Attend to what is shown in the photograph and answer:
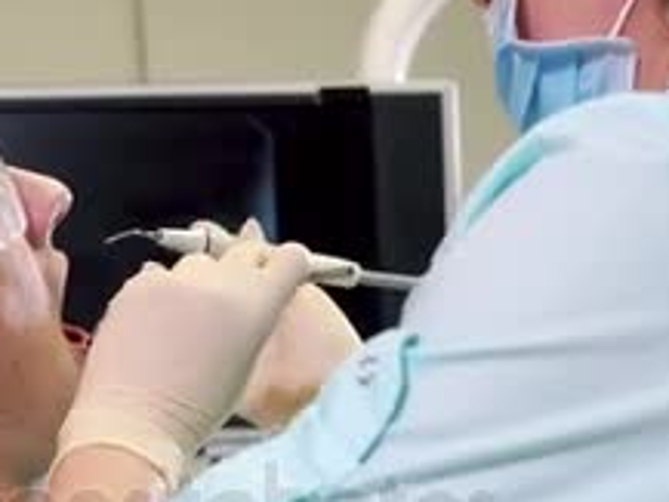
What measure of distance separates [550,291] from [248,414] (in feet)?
2.46

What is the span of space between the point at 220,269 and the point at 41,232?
0.22 m

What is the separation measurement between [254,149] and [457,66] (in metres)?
0.97

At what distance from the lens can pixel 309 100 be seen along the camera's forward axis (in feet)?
6.56

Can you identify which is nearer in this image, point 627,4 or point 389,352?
point 389,352

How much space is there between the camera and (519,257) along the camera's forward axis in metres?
0.82

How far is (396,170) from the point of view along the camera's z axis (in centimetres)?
201

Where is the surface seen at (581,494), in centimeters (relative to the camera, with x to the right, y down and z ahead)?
(10, 10, 80)

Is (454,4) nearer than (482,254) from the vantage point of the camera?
No

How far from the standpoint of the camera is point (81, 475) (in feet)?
3.18

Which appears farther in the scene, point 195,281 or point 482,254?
point 195,281

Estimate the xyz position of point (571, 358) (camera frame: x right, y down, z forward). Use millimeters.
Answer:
(99, 45, 799)

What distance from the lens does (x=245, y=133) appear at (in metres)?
2.00

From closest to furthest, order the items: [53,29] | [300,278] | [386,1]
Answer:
[300,278]
[386,1]
[53,29]

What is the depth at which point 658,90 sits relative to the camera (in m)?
1.01

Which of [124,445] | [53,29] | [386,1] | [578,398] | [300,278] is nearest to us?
[578,398]

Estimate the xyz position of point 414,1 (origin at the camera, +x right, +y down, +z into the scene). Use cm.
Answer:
(8, -25, 193)

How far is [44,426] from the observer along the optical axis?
1.30 m

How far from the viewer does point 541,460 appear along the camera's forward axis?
796mm

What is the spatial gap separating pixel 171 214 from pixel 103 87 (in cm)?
15

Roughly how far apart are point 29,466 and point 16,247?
0.16 m

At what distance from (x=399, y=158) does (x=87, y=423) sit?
1035mm

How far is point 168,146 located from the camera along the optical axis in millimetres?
1974
